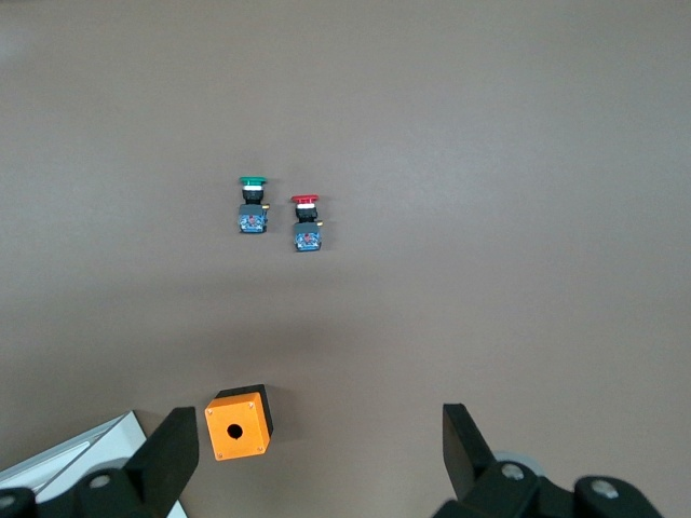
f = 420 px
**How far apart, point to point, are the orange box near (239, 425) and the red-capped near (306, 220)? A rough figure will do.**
306 millimetres.

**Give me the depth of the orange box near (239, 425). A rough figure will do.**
589 millimetres.

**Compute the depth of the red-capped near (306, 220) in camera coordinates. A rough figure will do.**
592 millimetres.

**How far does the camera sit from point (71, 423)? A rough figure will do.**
651 millimetres.

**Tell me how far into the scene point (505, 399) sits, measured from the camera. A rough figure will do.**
633 millimetres.

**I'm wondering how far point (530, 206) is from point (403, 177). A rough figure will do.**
190 millimetres.

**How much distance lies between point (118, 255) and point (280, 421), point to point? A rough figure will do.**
353 millimetres.

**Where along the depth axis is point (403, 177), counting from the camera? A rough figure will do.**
604 millimetres.

